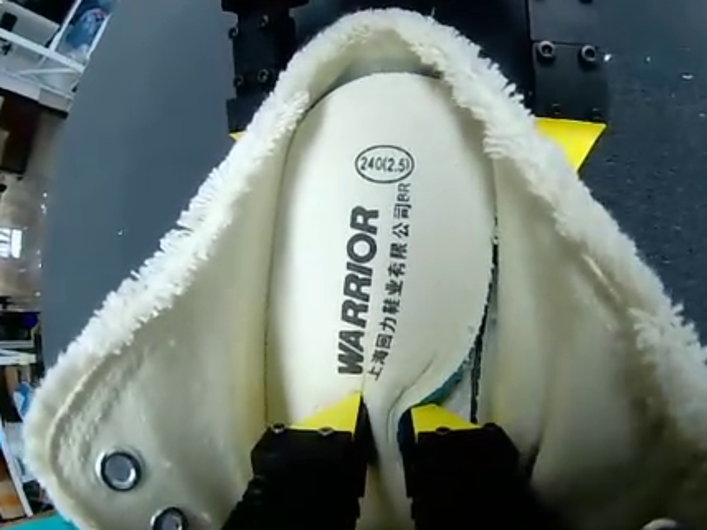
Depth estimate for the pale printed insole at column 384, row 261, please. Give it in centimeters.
It's about 9.8 centimeters away.

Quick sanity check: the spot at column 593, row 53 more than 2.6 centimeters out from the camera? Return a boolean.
true

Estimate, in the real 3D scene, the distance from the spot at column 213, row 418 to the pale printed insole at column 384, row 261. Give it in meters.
Approximately 0.062 meters.

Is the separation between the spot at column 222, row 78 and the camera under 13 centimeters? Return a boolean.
false

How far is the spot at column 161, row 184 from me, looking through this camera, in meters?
Its depth is about 0.174 meters.

